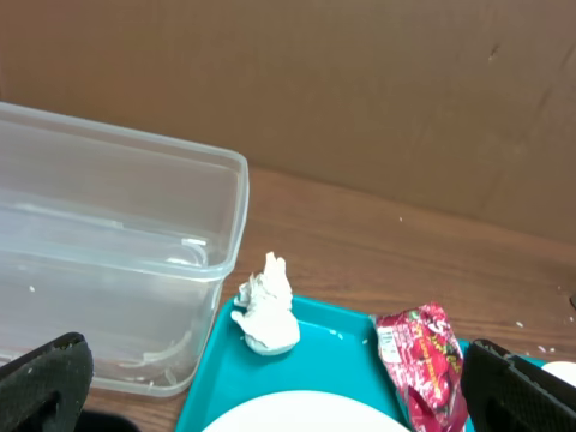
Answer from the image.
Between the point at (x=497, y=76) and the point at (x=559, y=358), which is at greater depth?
point at (x=497, y=76)
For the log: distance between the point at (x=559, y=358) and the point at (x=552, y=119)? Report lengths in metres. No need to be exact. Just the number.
0.35
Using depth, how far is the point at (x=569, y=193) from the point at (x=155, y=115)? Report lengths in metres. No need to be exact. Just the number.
0.66
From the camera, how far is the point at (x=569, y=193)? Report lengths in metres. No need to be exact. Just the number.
0.62
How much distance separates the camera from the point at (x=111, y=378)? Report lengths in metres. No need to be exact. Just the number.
0.26
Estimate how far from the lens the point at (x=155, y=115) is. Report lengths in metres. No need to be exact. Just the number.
0.60
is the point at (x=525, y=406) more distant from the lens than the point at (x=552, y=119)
No
